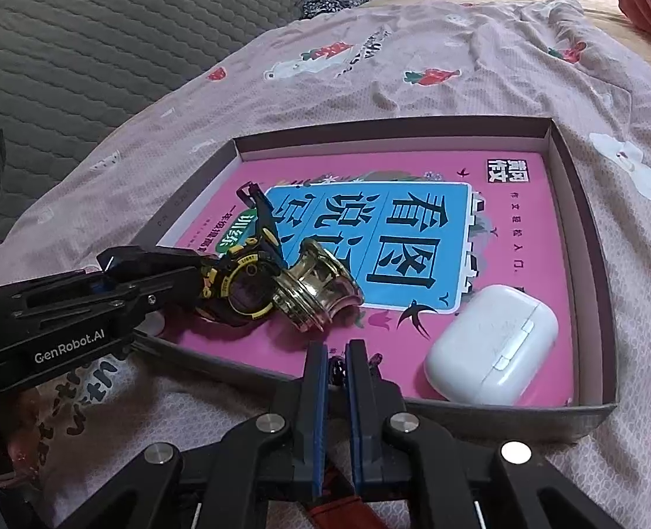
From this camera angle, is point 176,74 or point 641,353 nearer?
point 641,353

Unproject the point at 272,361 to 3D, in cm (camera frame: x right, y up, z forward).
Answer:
(-2.7, -5.0, 17.9)

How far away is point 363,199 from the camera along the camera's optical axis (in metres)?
0.255

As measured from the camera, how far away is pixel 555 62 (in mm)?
360

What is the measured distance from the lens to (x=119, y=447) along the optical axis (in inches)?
6.62

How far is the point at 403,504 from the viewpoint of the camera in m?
0.121

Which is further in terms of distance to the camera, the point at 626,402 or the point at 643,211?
the point at 643,211

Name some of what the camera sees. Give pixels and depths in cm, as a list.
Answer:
- earbud case [493,347]: 12.6 cm
- brass knob [318,288]: 16.3 cm

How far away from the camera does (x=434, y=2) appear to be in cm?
70.1

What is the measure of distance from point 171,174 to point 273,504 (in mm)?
365

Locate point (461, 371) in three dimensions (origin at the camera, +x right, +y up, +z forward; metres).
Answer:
(0.051, -0.040, 0.125)

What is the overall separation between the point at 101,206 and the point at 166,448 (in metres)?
0.418

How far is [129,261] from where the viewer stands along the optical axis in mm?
177

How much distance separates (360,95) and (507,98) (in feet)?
0.564

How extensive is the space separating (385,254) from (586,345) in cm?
12.4

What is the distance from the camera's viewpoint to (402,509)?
0.119 meters

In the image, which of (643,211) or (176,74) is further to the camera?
(176,74)

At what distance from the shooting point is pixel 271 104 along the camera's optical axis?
18.25 inches
